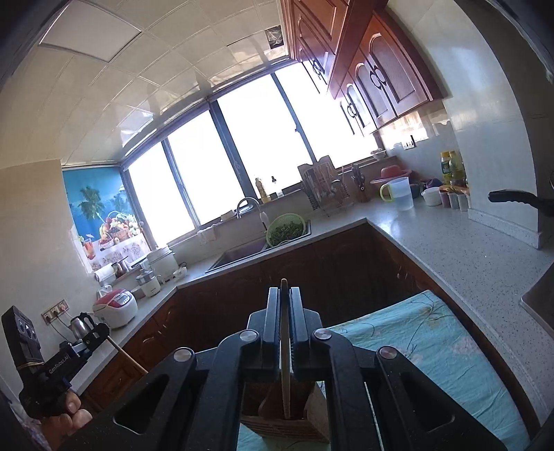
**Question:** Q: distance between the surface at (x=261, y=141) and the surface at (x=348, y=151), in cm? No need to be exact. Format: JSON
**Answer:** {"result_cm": 77}

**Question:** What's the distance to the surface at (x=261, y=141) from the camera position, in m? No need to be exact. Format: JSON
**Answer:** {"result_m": 1.76}

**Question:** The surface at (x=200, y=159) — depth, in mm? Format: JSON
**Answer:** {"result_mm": 1863}

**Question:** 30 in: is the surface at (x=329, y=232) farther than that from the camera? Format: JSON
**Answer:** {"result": true}

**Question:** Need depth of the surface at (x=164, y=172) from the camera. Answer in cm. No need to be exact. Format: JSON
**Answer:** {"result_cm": 192}

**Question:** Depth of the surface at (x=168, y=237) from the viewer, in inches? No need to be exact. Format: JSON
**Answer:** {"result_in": 83}

